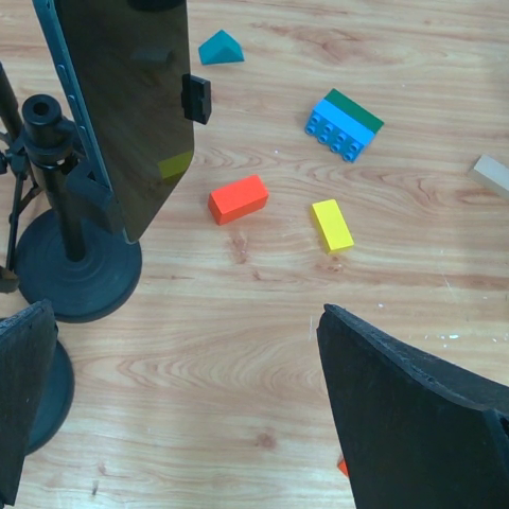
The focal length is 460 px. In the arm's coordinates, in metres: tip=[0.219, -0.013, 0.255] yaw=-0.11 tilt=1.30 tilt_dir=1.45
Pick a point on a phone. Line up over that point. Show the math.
Phone: pixel (118, 39)
Going straight down, the gripper lands at: (172, 399)
Gap right in the image: about -0.026 m
Gap up in the image: about 0.086 m
Image right, in the arm's axes = (cos(yaw), sin(yaw)) = (cos(-0.11), sin(-0.11)) = (0.994, -0.110)
Image up, in the arm's axes = (-sin(yaw), cos(yaw)) = (0.110, 0.994)
Move = gap right * image right + gap up * image up = -0.026 * (0.994, -0.110) + 0.086 * (0.110, 0.994) = (-0.016, 0.088) m
New position = tip + move = (0.219, -0.013) + (-0.016, 0.088) = (0.203, 0.075) m
Distance to move = sqrt((-0.016)^2 + 0.088^2) = 0.089 m
Lined up before the move (within 0.02 m)? 0.089 >= 0.02, so no
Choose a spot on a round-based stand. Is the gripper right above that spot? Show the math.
Round-based stand: pixel (87, 286)
Going straight down, the gripper lands at: (172, 399)
Gap right in the image: about -0.075 m
Gap up in the image: about 0.089 m
Image right, in the arm's axes = (cos(yaw), sin(yaw)) = (cos(-0.11), sin(-0.11)) = (0.994, -0.110)
Image up, in the arm's axes = (-sin(yaw), cos(yaw)) = (0.110, 0.994)
Move = gap right * image right + gap up * image up = -0.075 * (0.994, -0.110) + 0.089 * (0.110, 0.994) = (-0.065, 0.097) m
New position = tip + move = (0.219, -0.013) + (-0.065, 0.097) = (0.154, 0.084) m
Distance to move = sqrt((-0.065)^2 + 0.097^2) = 0.117 m
Lined up (within 0.02 m)? 0.117 >= 0.02, so no
